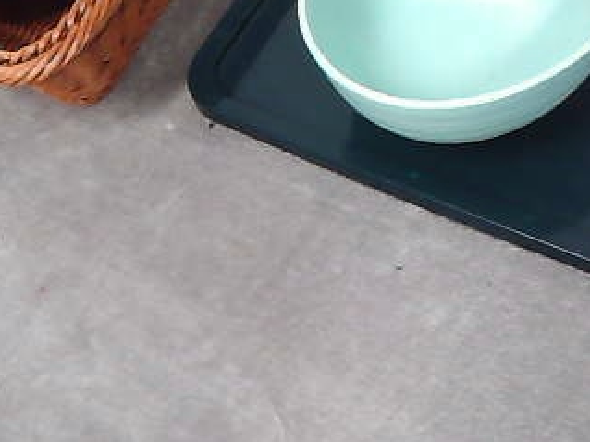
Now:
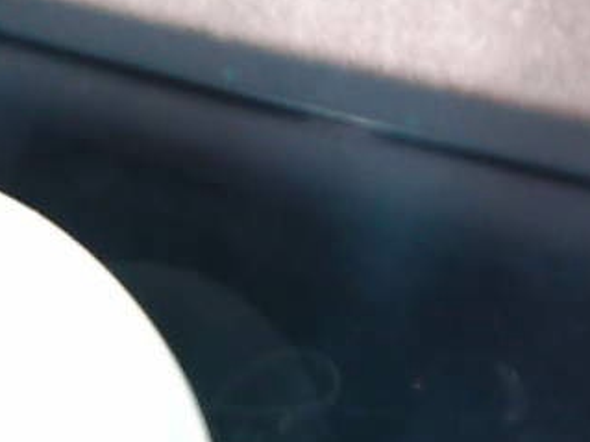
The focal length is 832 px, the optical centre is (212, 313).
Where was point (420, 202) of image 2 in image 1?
out of view
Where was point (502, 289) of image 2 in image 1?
out of view
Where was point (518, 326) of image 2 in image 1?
out of view
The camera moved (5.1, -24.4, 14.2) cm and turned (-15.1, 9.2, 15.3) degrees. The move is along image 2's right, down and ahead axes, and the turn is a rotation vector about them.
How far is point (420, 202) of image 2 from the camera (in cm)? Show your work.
Match in image 1: out of view, so can't triangulate
Depth by eye ≈ 16.5 cm
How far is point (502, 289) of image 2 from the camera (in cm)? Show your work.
Match in image 1: out of view, so can't triangulate
Depth by eye ≈ 16.0 cm
